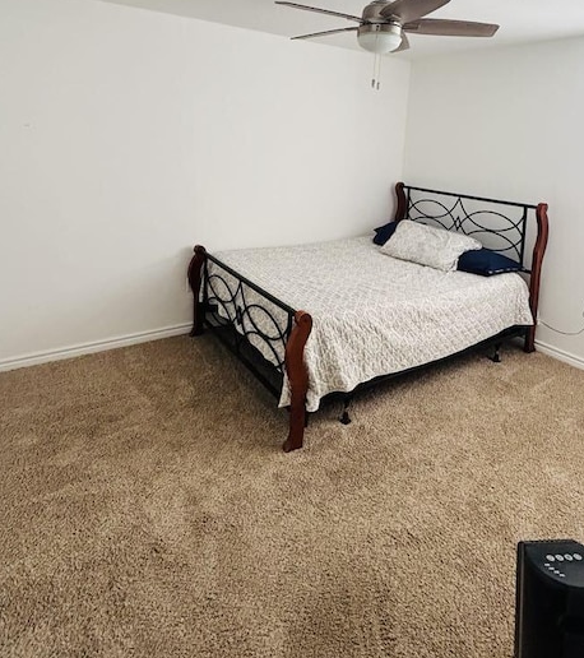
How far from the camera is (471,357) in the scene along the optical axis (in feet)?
12.4

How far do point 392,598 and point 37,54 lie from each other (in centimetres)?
343

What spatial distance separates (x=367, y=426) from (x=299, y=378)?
58 cm

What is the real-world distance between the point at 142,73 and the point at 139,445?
2431mm

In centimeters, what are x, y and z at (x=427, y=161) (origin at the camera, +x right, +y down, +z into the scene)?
(126, -156, 451)

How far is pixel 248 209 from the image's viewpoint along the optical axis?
4.06m

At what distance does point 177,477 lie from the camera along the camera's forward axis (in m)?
2.47

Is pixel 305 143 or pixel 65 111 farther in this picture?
pixel 305 143

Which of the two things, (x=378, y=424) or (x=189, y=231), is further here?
(x=189, y=231)

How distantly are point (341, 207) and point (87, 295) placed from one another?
90.3 inches

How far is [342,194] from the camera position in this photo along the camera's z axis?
4.52 meters

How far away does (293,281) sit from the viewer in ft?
10.8

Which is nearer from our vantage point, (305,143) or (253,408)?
(253,408)

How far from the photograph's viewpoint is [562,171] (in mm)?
3487

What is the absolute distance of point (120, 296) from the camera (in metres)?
3.74

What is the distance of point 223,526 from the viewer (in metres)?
2.18

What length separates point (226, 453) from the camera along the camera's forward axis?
8.70ft

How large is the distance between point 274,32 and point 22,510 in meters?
3.48

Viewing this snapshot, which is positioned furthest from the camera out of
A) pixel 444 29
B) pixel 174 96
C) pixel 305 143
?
pixel 305 143

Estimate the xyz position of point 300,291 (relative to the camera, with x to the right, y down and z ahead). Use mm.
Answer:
(54, -237, 3081)

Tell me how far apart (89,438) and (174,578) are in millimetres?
1093

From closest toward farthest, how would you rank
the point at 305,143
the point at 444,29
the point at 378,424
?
the point at 444,29 < the point at 378,424 < the point at 305,143

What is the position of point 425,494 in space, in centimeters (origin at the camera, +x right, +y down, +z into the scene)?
(62, 76, 237)
